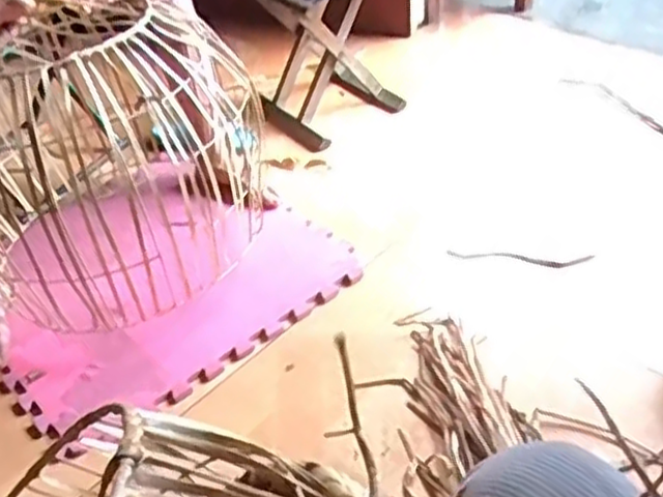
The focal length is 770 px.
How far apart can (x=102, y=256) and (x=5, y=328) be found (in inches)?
10.81

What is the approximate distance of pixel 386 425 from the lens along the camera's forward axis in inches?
43.49

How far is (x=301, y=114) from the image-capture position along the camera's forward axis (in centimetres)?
173.7

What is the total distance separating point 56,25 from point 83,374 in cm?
55.3

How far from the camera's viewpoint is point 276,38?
2.134 m

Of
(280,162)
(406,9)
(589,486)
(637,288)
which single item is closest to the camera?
(589,486)

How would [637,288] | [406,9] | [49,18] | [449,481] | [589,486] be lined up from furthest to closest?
1. [406,9]
2. [637,288]
3. [49,18]
4. [449,481]
5. [589,486]

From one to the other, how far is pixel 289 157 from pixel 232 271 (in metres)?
0.407

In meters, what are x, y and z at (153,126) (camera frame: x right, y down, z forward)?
(-0.246, -0.168, 1.063)

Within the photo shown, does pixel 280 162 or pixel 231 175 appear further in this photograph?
pixel 280 162

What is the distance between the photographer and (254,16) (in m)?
2.106

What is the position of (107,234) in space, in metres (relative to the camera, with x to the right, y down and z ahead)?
(-0.317, -0.019, 1.076)

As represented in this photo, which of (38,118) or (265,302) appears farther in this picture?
(265,302)

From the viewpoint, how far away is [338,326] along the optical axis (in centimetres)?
128.1

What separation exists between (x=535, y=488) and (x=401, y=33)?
1633 mm

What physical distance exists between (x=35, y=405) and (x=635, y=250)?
1.076 m

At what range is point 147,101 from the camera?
1062mm

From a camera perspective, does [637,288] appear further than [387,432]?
Yes

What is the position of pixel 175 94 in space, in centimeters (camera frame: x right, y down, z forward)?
(-22.1, -21.6, 108.8)

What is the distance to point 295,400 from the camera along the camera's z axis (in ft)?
3.848

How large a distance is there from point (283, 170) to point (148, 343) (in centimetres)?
53.1

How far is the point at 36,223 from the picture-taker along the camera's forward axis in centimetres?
105.2

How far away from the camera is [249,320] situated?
1.263 m
